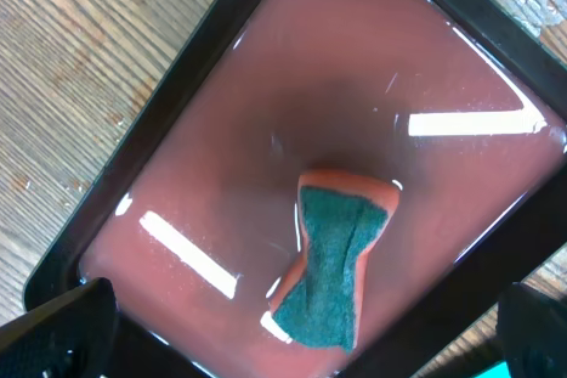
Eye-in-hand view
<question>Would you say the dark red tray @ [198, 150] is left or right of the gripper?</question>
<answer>Left</answer>
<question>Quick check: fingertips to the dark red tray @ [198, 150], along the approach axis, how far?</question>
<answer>Around 12.7 centimetres</answer>
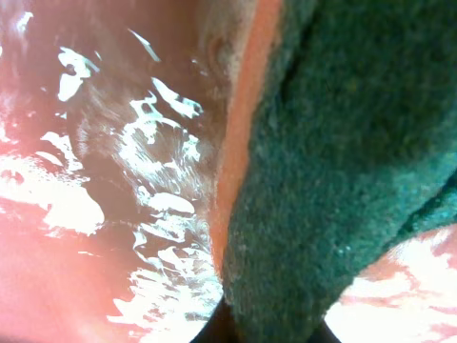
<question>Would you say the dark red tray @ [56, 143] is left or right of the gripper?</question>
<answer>Left</answer>
